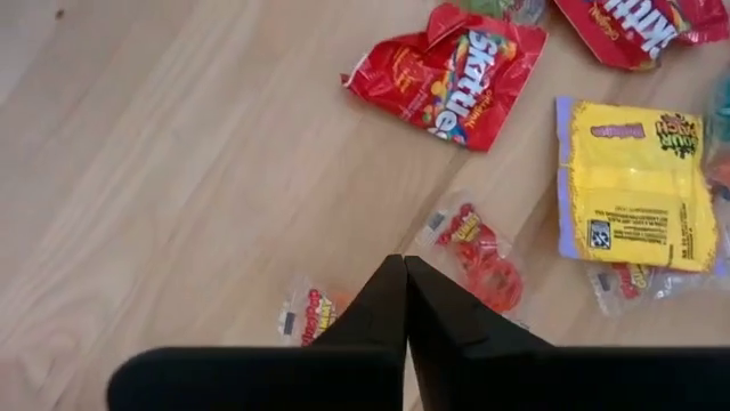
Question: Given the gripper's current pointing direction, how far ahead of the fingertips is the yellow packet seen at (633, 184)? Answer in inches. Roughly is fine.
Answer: 3

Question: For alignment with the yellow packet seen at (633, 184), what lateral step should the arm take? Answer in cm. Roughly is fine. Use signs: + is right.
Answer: 12

